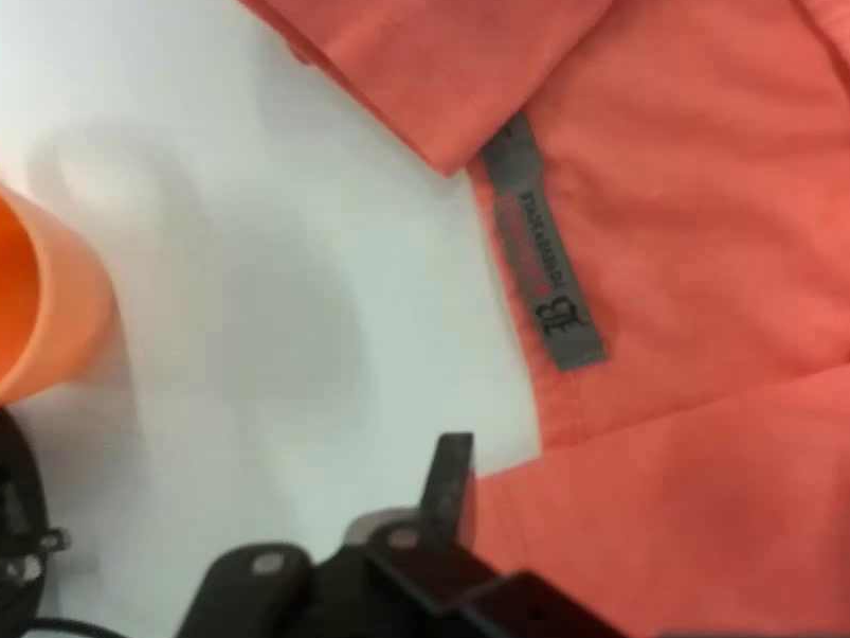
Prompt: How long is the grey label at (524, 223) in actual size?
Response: approximately 0.059 meters

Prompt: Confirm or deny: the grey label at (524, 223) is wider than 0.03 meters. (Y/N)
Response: N

